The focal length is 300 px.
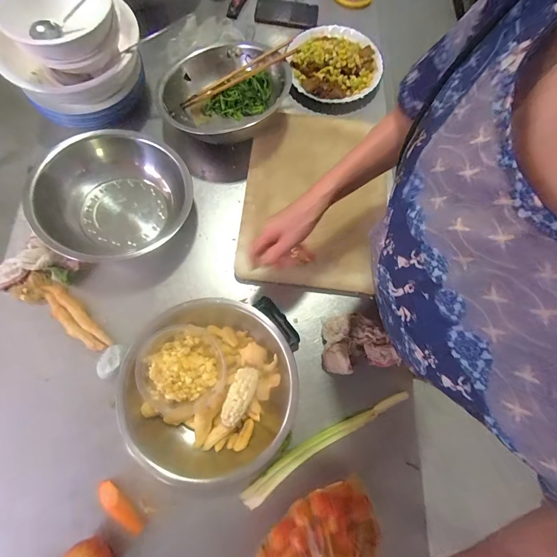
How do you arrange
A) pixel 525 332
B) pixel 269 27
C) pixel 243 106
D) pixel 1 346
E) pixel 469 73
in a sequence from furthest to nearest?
pixel 269 27, pixel 243 106, pixel 1 346, pixel 469 73, pixel 525 332

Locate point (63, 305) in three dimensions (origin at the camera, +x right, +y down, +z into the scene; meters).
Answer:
(-0.400, 0.051, 0.563)

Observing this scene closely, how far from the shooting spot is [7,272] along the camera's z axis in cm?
56.3

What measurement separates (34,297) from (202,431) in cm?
40.4

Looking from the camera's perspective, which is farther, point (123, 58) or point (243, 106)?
point (243, 106)

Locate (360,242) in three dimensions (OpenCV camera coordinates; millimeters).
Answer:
(164, -73, 608)

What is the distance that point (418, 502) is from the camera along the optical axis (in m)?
0.495

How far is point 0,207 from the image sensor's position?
5.307 feet

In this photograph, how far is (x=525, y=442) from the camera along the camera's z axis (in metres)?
0.193

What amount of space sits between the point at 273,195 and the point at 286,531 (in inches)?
21.80

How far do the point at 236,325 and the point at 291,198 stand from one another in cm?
28.8

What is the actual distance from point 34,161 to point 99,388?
1.799 metres

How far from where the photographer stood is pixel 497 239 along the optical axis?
0.661ft

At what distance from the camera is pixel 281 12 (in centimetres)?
79.3

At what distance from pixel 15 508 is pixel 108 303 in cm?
35.3

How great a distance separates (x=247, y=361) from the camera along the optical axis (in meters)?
0.531

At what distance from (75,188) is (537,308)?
67.4cm

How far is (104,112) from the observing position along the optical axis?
25.27 inches

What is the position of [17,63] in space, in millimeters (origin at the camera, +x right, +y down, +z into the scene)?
(-519, -429, 603)

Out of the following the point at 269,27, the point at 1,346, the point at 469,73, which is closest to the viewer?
the point at 469,73

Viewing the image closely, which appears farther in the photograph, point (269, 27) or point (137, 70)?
point (269, 27)

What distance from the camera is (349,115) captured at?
28.03 inches

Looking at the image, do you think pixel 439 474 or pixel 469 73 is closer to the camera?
pixel 469 73
